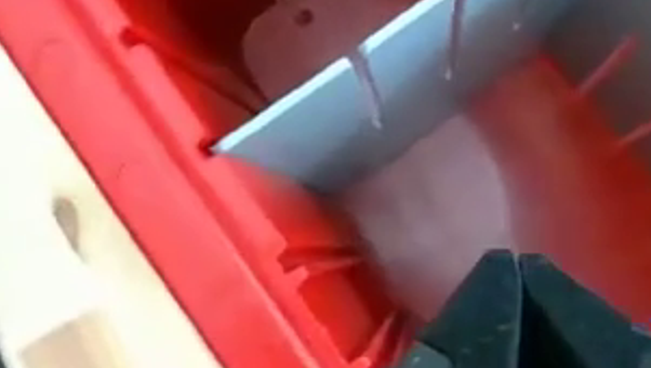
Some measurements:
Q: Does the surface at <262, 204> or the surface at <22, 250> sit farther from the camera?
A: I'd go with the surface at <22, 250>.
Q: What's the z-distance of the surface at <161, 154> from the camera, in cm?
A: About 15.7 centimeters.
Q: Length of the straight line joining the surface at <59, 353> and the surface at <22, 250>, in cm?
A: I get 5.3 centimeters.
